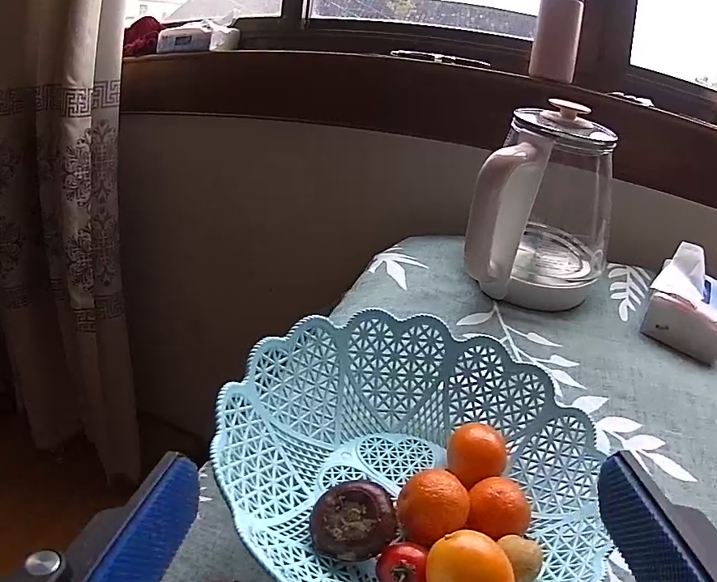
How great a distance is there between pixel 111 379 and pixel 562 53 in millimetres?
1000

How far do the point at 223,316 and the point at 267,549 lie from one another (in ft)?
2.597

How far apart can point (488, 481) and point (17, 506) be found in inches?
47.56

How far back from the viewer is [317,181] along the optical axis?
2.553 feet

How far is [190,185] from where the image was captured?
2.816ft

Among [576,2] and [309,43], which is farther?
[309,43]

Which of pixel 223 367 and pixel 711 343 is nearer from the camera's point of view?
pixel 711 343

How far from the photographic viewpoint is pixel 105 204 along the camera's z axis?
817mm

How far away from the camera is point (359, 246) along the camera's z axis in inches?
31.36

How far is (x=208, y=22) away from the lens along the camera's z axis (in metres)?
0.781

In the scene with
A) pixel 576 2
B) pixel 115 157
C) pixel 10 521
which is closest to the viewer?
pixel 576 2

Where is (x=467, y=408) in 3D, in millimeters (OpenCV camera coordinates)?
(71, 77, 316)

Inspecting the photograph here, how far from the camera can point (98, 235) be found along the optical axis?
0.826m

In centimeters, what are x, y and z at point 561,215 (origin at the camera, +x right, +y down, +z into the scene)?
(20.7, -8.0, 48.0)

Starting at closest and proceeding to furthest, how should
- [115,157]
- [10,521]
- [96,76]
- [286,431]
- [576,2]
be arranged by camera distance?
[286,431], [576,2], [96,76], [115,157], [10,521]

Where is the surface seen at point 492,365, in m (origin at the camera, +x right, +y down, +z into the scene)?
(0.089, 0.049, 0.318)

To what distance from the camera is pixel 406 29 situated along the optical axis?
0.767m

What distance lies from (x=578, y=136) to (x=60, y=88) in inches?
31.14

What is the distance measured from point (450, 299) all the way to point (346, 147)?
0.364m

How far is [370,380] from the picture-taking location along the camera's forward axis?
1.038 feet

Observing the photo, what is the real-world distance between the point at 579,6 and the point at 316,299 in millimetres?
635

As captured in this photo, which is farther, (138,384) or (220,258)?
(138,384)

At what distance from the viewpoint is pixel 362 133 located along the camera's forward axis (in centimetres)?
72.2
